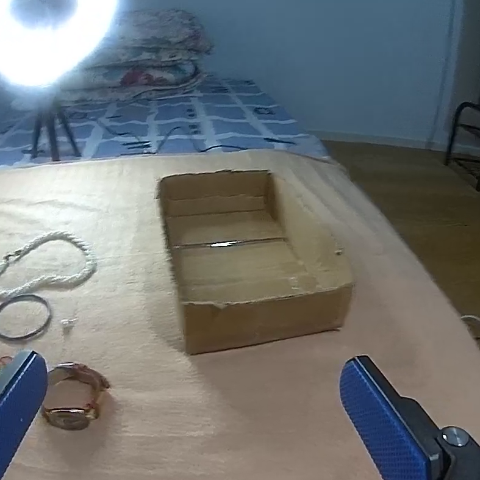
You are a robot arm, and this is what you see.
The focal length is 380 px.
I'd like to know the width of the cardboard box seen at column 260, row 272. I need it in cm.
18.5 cm

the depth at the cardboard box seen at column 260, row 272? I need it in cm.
42.6 cm

